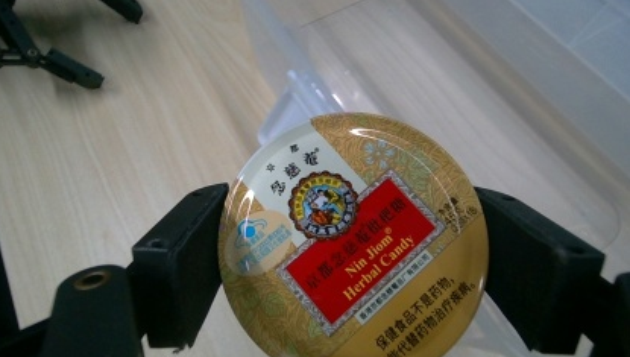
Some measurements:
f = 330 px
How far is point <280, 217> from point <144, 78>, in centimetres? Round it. Estimated: 29 cm.
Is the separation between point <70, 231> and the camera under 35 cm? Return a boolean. true
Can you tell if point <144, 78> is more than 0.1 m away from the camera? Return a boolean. true
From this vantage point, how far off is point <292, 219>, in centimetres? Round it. That's 7 cm.
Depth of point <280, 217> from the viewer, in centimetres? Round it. Its depth is about 7 cm.
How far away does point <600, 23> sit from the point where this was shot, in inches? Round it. Maybe 13 in.
